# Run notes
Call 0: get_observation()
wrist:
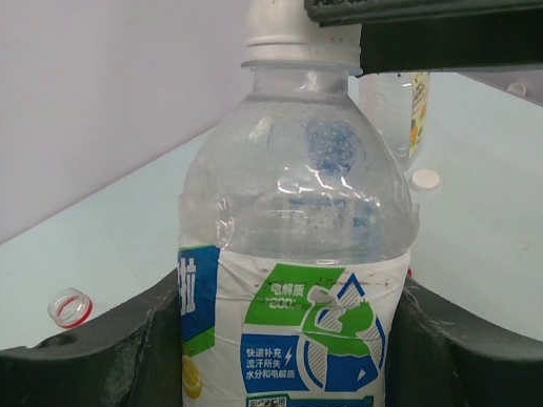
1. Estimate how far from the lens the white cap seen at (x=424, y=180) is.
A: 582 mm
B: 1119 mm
A
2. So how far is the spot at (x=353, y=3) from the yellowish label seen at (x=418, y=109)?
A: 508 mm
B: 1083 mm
A
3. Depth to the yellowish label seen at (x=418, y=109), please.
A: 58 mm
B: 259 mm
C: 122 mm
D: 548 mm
D
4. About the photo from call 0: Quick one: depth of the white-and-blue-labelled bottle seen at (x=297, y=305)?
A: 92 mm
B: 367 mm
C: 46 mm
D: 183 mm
A
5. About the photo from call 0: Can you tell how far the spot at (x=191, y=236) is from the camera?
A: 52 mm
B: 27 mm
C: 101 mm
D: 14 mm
C
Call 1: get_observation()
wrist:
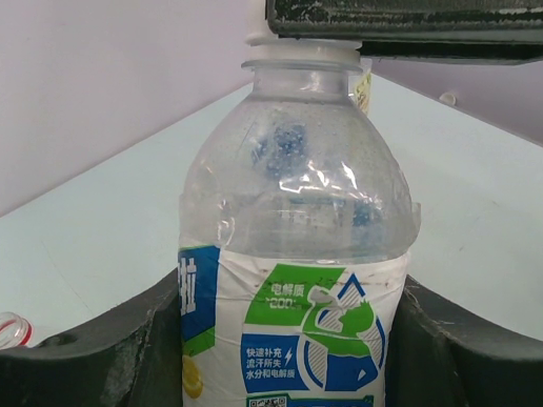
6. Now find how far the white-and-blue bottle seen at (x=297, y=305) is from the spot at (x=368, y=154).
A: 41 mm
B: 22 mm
A
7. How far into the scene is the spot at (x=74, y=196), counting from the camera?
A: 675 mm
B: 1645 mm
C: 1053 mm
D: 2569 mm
A
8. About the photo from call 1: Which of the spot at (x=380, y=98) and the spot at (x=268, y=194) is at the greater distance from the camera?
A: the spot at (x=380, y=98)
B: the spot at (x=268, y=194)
A
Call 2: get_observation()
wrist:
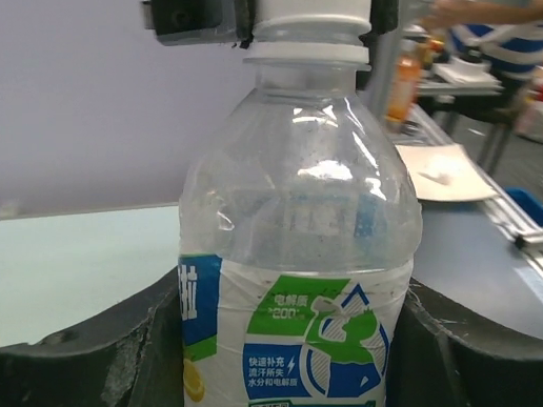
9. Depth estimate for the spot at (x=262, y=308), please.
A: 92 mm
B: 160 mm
A
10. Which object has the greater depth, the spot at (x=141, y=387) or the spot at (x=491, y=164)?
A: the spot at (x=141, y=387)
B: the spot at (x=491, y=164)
B
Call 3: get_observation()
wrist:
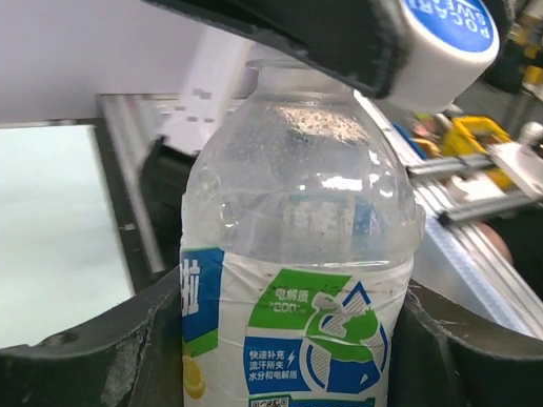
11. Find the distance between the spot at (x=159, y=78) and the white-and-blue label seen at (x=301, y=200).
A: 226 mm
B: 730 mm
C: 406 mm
B
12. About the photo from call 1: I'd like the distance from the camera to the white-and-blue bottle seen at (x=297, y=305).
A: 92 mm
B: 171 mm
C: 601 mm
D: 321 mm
A
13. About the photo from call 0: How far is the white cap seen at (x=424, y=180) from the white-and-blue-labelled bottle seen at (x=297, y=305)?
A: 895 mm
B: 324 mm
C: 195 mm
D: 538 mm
D
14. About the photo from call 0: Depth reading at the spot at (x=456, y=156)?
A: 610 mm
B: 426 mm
A
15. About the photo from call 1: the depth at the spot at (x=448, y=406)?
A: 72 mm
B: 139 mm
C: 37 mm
A
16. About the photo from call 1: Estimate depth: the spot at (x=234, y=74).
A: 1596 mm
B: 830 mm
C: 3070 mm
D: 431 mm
B
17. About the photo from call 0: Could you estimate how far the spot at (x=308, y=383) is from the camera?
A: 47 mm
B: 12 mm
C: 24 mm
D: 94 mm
D
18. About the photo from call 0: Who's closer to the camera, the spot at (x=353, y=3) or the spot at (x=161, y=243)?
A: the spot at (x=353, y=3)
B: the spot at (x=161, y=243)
A
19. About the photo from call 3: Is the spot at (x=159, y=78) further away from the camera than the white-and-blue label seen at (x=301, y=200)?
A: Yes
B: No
A
